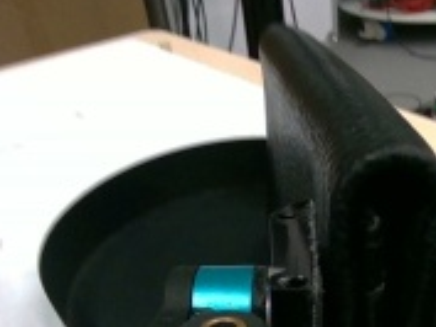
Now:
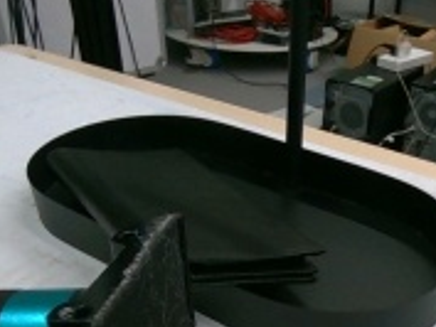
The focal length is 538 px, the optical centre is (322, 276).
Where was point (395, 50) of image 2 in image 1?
out of view
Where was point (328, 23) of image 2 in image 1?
out of view
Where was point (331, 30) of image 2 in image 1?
out of view
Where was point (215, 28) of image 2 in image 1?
out of view
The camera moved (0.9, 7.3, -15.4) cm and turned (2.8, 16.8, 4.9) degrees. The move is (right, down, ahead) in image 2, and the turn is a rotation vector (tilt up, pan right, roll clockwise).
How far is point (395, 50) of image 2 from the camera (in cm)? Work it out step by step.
In image 1: out of view, so can't triangulate
Depth ≈ 178.2 cm
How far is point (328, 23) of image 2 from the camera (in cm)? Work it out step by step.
In image 1: out of view, so can't triangulate
Depth ≈ 338.3 cm
